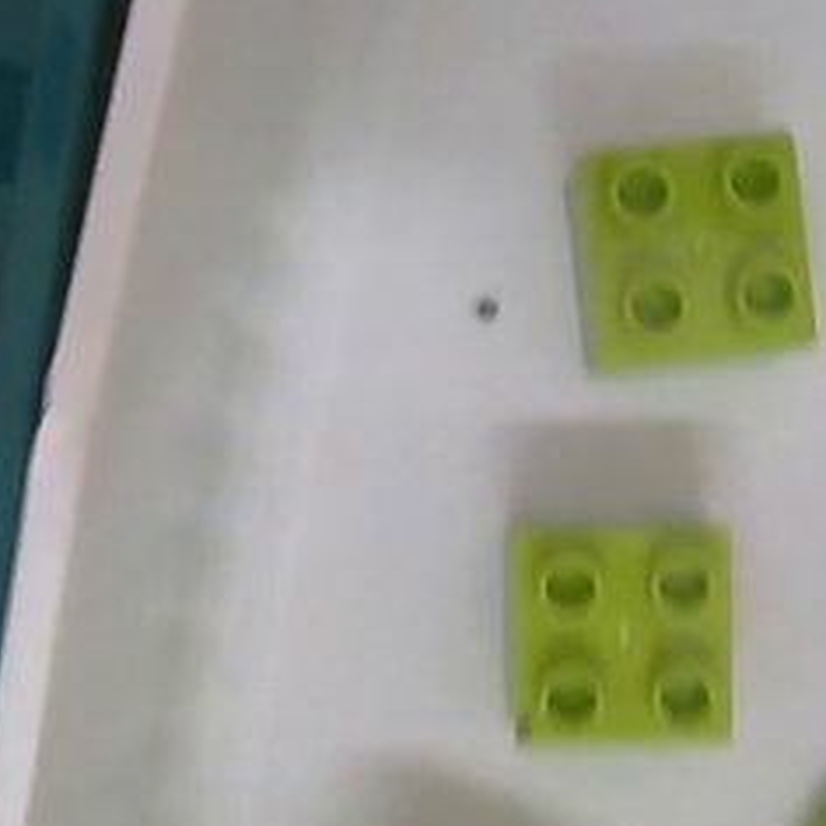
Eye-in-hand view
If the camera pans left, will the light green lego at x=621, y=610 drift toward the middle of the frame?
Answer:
No.
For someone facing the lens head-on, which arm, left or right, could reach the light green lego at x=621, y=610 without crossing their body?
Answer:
Left.
